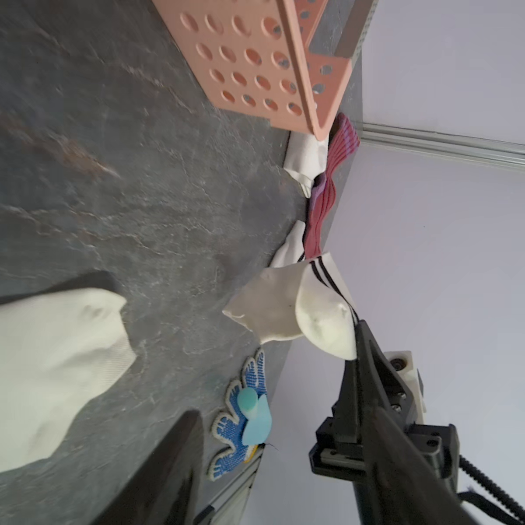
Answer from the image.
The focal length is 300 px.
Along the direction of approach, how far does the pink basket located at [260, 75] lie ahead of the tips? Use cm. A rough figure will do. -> about 12 centimeters
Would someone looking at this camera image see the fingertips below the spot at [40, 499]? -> no
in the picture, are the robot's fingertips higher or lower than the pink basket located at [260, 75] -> lower
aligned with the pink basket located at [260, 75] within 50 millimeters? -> no
